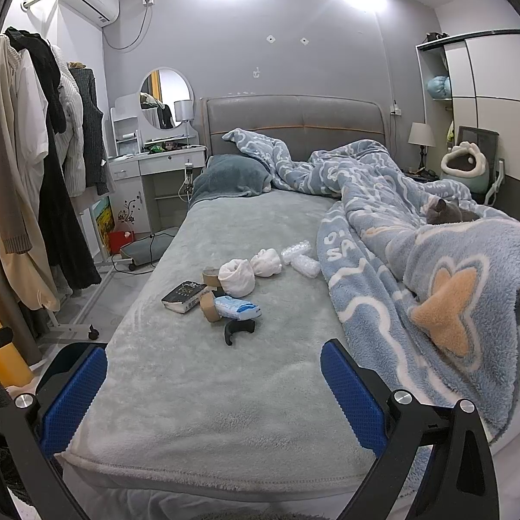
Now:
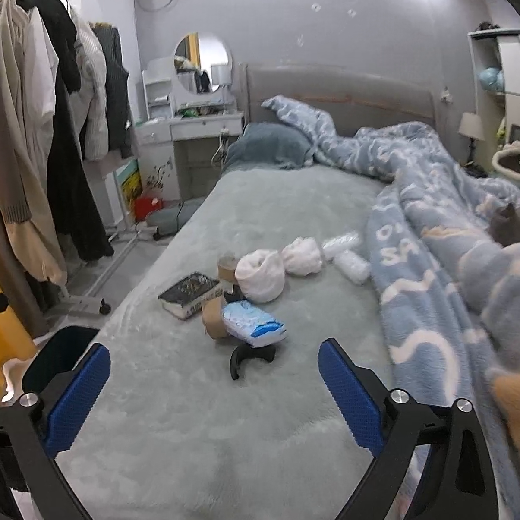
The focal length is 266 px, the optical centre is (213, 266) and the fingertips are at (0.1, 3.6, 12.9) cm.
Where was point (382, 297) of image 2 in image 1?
[329, 283]
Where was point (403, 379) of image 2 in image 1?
[349, 329]
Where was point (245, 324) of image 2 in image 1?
[231, 306]
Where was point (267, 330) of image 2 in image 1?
[247, 308]
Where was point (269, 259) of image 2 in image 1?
[242, 264]
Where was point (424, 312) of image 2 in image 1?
[361, 286]
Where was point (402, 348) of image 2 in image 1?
[346, 311]
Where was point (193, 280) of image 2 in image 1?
[187, 286]
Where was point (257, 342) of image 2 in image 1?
[242, 316]
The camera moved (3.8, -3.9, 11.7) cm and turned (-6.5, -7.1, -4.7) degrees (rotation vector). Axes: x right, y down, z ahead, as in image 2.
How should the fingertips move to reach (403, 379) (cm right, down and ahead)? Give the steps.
Match in image 1: (349, 329)
Lens distortion: too large to triangulate
Depth by eye ≈ 18.6 cm
Right of the camera ≈ 17.8 cm
Down from the camera ≈ 10.6 cm
From the fingertips = (right, down, depth) - fingertips = (17.8, 10.6, 18.6) - (0.1, 3.6, 12.9) = (17.7, 7.0, 5.7) cm
If I closed now, would that point be between the fingertips? no
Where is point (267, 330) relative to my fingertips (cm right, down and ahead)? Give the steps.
Match in image 1: (247, 308)
Lens distortion: small
Without the rotation = (247, 308) rotated by (6.5, 7.1, 4.7) degrees = (278, 282)
Shift in y = 282 - 330 = -48 px
Pixels from centre = 282 - 266 = 16 px
Depth = (focal length · move down - pixels from centre · move ahead) / shift = (266 · (-3.9) - 16 · 11.7) / (-48) = (-1037.4 - 187.2) / (-48) = -1224.6 / (-48) = 25.5 cm
Right of the camera ≈ 5.4 cm
Down from the camera ≈ 6.4 cm
From the fingertips = (right, down, depth) - fingertips = (5.4, 6.4, 25.5) - (0.1, 3.6, 12.9) = (5.3, 2.8, 12.6) cm
If I closed now, would that point be between the fingertips? no
